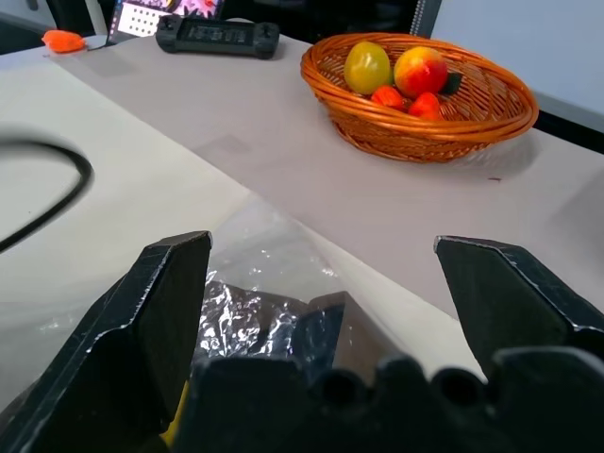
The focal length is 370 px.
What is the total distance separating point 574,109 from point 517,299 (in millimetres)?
726

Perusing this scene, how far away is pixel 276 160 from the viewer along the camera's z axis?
399 millimetres

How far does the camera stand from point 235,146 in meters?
0.416

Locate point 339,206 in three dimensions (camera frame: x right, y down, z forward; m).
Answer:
(0.039, -0.018, 0.350)

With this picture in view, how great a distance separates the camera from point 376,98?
0.457 m

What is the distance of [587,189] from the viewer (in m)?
0.407

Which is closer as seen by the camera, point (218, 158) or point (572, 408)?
point (572, 408)

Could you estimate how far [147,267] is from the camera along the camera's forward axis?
70mm

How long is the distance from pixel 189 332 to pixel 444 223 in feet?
1.014

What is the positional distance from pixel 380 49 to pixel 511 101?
0.172 metres

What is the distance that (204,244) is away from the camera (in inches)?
3.82

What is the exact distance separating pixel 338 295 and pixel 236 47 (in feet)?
1.605

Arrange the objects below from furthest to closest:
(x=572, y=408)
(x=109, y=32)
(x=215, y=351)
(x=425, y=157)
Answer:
(x=109, y=32)
(x=425, y=157)
(x=215, y=351)
(x=572, y=408)

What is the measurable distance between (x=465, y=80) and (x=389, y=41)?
0.389 ft

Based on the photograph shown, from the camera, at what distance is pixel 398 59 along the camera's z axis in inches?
19.08

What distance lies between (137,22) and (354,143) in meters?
0.731

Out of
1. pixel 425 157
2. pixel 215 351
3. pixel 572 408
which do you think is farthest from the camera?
pixel 425 157

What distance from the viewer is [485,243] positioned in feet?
0.269

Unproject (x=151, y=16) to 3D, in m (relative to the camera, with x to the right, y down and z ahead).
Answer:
(-0.339, -0.482, 0.849)

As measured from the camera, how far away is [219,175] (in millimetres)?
375

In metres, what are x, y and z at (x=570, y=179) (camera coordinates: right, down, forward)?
(0.310, -0.051, 0.418)

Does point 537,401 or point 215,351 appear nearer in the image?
point 537,401

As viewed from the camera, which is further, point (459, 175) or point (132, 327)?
point (459, 175)
